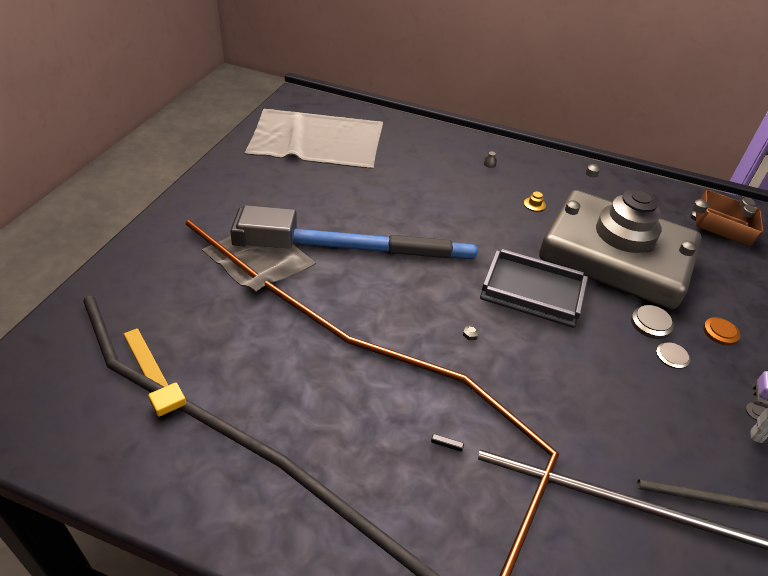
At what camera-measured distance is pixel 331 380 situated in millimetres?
1248

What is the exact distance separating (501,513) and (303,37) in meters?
3.220

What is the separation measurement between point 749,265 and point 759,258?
4.9 centimetres

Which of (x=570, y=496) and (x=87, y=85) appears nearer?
(x=570, y=496)

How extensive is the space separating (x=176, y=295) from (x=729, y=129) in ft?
9.533

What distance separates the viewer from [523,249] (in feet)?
5.180

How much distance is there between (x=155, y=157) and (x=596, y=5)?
2265 millimetres

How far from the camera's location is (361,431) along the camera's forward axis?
1169 mm

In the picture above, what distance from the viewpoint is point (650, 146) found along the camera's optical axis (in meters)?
3.331

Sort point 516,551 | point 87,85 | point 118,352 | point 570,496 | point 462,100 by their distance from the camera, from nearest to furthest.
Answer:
point 516,551 → point 570,496 → point 118,352 → point 87,85 → point 462,100

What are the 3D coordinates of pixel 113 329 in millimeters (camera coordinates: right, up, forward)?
(-559, -86, 1302)

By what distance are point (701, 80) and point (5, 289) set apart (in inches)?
126.73

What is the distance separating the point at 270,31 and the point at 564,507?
3.353 m

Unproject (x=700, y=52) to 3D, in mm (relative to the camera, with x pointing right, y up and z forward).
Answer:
(1486, 1106, 2959)

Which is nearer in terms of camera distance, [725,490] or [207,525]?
[207,525]

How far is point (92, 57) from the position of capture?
2.896m

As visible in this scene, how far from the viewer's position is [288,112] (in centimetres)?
196.7

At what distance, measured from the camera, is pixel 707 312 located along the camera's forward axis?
146.3 centimetres

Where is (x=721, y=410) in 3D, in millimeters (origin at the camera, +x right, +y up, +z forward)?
(676, -245, 1263)

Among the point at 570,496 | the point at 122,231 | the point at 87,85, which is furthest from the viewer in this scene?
the point at 87,85

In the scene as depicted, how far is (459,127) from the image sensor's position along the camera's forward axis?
1985 millimetres

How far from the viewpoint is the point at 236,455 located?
3.662ft

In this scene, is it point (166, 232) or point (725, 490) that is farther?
point (166, 232)
